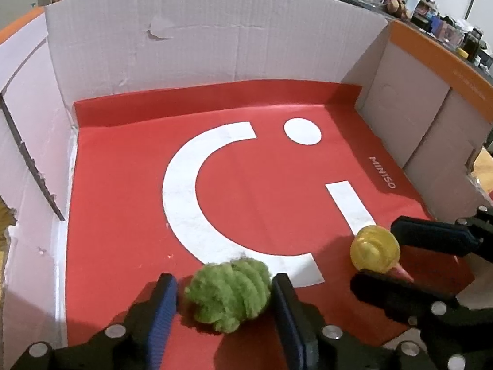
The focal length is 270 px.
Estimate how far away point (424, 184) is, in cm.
18.4
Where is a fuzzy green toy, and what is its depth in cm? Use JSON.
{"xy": [230, 294], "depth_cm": 10.5}
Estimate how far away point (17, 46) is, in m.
0.082
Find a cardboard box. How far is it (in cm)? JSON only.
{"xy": [204, 37], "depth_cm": 16.5}
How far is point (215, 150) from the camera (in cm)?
19.1
